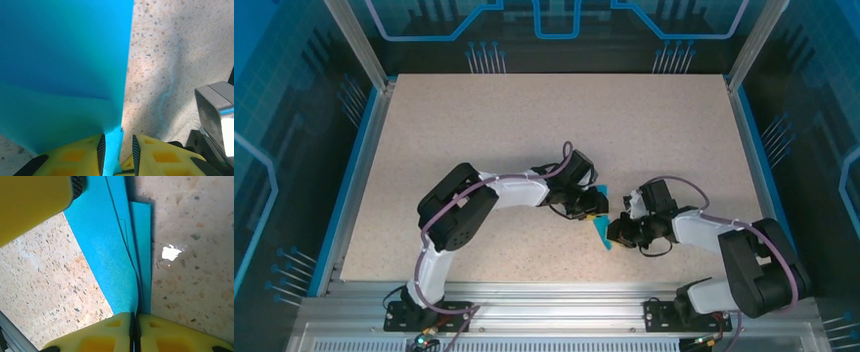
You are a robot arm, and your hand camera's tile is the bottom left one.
Give me the range from the camera to the folded blue paper @ x=101, y=223. Round it. Tell me briefly. Looks like 9 centimetres.
State whether the folded blue paper @ x=101, y=223 appears left or right of the gripper. Tell me briefly. Looks like left.
In the camera's picture, would you move the gripper up or down to point at the folded blue paper @ x=101, y=223? Tell me briefly. Should be up.
